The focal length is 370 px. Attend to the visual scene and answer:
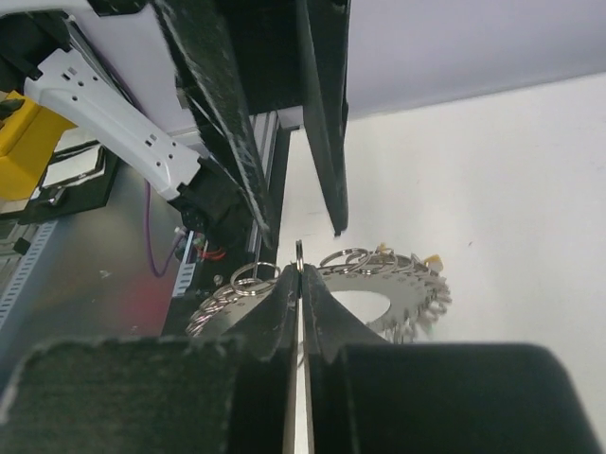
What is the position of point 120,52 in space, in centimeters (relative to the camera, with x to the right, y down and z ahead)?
(-33.9, -33.2, 67.6)

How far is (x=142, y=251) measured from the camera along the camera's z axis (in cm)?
64.3

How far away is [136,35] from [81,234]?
38.5cm

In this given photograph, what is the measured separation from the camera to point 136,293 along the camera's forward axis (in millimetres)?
592

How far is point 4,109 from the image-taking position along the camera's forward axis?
852 millimetres

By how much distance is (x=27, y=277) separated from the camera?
0.688 meters

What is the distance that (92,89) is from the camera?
1.328 feet

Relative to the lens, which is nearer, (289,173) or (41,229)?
(289,173)

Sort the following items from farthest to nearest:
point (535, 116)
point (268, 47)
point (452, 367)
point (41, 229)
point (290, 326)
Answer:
point (41, 229) → point (535, 116) → point (268, 47) → point (290, 326) → point (452, 367)

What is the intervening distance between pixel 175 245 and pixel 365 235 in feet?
1.051

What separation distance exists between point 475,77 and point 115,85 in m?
0.681

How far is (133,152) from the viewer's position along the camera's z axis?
43.6cm

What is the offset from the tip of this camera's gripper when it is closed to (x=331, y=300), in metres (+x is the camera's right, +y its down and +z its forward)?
(0.009, 0.002, -0.044)

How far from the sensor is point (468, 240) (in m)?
0.488

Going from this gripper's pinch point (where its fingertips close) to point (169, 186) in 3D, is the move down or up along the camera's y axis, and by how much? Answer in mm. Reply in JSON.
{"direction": "up", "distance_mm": 74}

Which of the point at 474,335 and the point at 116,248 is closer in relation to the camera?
the point at 474,335

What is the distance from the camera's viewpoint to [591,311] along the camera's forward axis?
40.1cm

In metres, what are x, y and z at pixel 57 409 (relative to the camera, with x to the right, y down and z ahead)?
(-0.020, 0.015, 0.030)

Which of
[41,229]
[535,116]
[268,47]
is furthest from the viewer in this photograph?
[41,229]

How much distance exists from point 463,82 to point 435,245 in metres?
0.375

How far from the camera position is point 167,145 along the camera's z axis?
1.505 feet

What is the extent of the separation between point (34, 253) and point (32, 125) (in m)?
0.324

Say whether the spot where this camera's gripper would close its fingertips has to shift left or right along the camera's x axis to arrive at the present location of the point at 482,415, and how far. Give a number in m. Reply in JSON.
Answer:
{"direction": "right", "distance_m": 0.016}

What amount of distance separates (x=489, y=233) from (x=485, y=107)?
251 millimetres

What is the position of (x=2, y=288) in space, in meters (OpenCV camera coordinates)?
(-0.572, 0.106, 0.693)

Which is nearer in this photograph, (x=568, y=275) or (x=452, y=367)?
(x=452, y=367)

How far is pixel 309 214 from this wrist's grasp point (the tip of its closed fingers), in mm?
440
